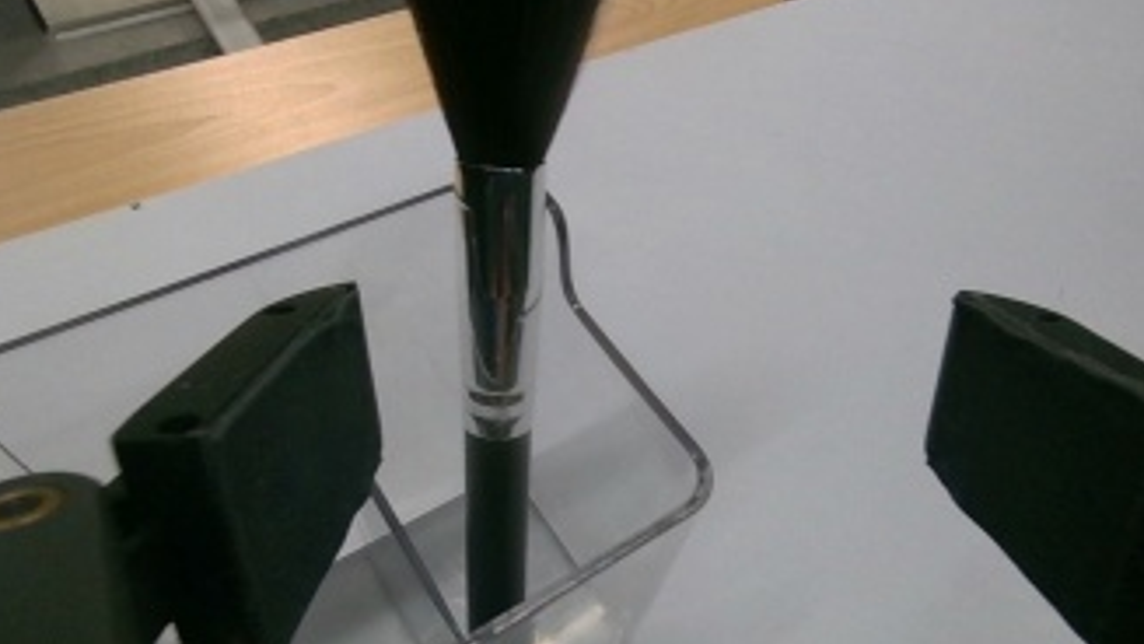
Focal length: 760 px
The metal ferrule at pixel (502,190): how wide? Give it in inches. 0.5 in
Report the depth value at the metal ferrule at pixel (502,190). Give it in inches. 4.3 in
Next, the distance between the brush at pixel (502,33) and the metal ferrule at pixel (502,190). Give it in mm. 22 mm
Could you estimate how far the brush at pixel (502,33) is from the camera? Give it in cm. 9.4 cm
